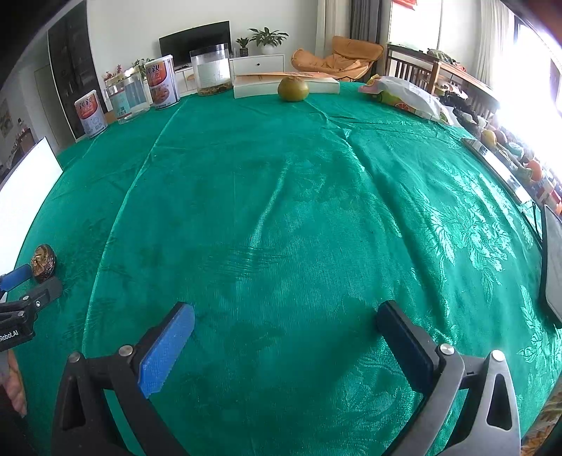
The depth of the spot at <461, 173> is 19.3 cm.
The depth of the spot at <467, 293> is 10.8 cm.
The depth of the spot at <401, 276> is 11.9 cm.
The depth of the spot at <240, 333> is 10.3 cm.
The depth of the spot at <259, 198> is 16.0 cm.
The depth of the spot at <299, 343> is 10.0 cm.
